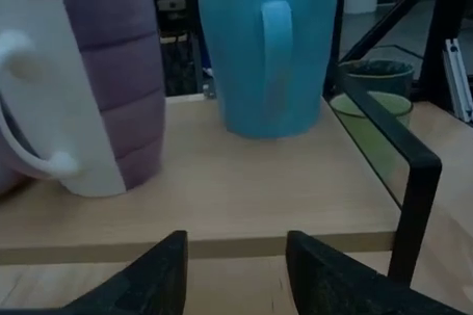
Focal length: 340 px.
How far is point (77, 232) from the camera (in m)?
0.164
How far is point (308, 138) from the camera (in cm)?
22.0
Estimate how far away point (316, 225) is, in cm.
15.0
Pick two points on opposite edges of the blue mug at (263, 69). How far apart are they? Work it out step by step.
Physical span ≈ 7.0 cm
Endpoints: (213, 69), (325, 69)
Span in pixels = 325 − 213 = 112 px
